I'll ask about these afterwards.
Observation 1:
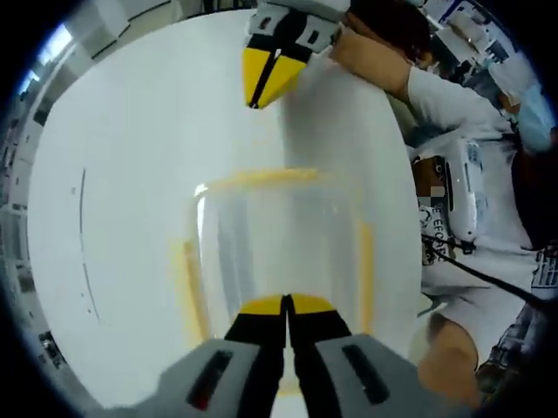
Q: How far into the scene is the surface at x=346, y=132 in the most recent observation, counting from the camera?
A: Its depth is about 0.234 m.
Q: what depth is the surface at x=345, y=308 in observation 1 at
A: It's 0.206 m away.
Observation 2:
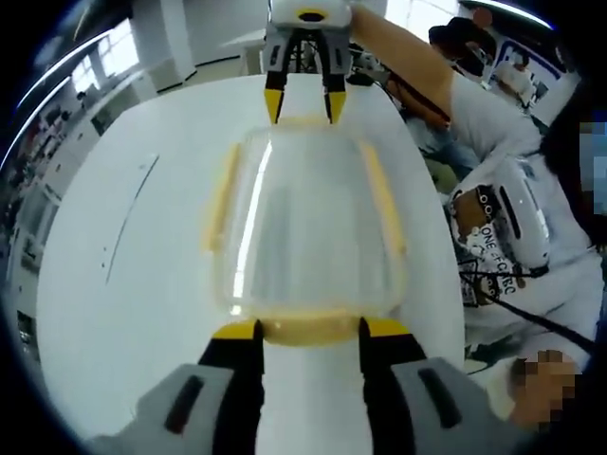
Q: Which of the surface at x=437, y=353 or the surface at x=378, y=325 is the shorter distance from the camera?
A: The surface at x=378, y=325 is in front.
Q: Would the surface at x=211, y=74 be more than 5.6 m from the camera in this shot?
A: No
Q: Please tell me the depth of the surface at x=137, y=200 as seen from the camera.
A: Roughly 0.282 m from the viewpoint.
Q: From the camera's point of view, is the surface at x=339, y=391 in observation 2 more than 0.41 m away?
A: No
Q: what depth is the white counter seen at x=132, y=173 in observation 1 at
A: About 0.195 m from the camera.
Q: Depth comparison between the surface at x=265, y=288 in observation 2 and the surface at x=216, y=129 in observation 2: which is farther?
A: the surface at x=216, y=129 in observation 2
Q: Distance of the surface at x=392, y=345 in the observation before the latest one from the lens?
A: About 0.206 m.
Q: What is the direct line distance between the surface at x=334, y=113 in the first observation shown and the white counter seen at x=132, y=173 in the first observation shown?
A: I'd say 0.309 m.
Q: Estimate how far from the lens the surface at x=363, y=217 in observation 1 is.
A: About 0.222 m from the camera.
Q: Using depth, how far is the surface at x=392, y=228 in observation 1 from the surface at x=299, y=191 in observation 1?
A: That's roughly 0.144 m.
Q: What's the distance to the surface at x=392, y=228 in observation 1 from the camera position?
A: The camera is 0.226 m from the surface at x=392, y=228 in observation 1.
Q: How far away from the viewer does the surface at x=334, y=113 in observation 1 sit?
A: About 0.237 m.
